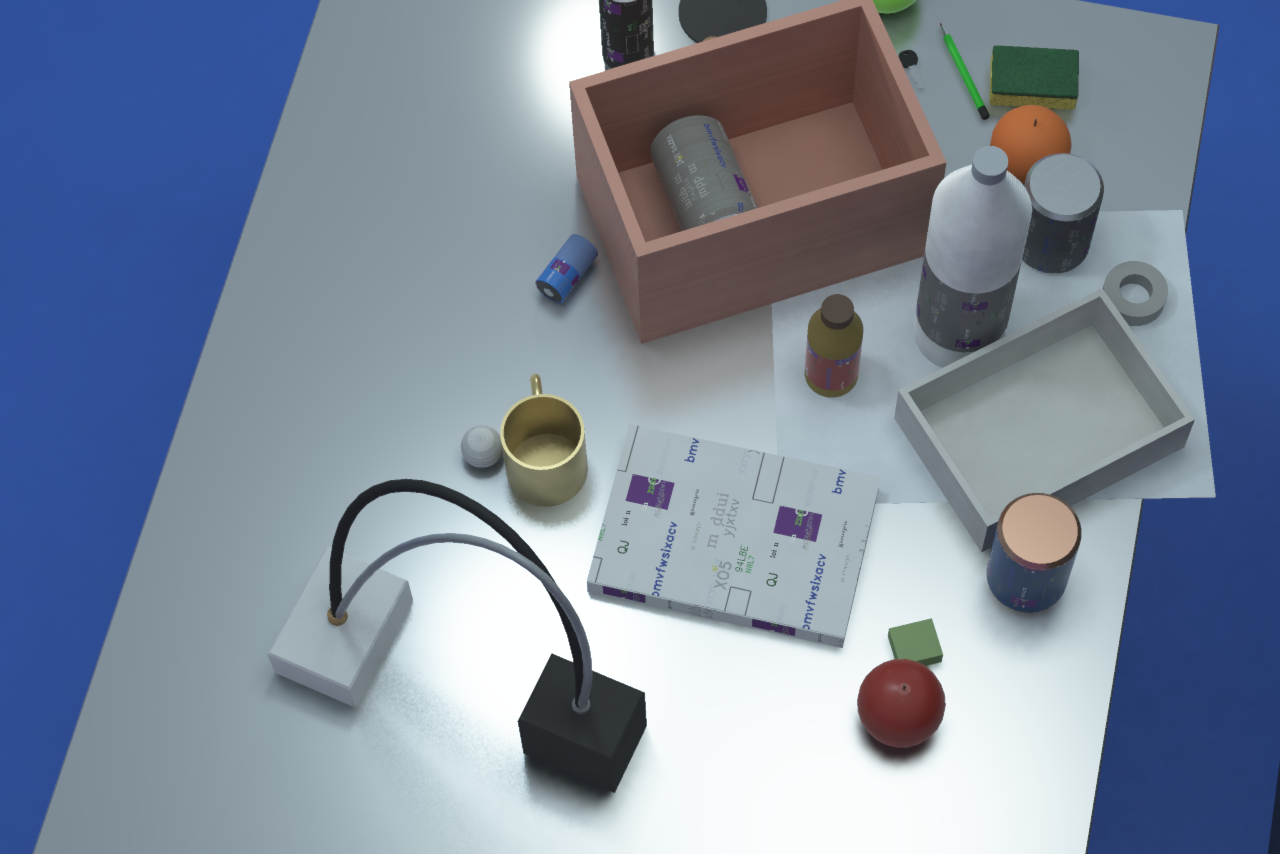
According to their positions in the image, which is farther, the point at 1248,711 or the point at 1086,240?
the point at 1248,711

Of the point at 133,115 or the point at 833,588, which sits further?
the point at 133,115

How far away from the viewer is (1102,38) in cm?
268.6

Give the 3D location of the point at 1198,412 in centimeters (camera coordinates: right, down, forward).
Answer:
(52.8, -1.4, 250.0)

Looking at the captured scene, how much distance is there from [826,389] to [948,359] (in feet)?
0.392

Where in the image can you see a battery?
[566, 268]

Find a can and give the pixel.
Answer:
(1061, 212)

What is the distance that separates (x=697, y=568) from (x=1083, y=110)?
63.8 cm

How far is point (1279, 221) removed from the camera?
3428 millimetres

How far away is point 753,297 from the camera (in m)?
2.536

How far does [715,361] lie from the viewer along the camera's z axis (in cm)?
253.5

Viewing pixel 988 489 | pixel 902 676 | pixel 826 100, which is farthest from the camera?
pixel 826 100

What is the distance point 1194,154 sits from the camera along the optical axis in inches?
103.30

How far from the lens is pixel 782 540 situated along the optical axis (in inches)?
95.47

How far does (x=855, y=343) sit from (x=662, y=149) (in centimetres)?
28.6

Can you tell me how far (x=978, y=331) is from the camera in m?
2.452

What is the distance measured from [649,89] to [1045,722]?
69.8cm

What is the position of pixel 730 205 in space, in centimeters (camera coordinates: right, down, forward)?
(8.5, -20.9, 249.1)

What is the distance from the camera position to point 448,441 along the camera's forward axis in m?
2.504
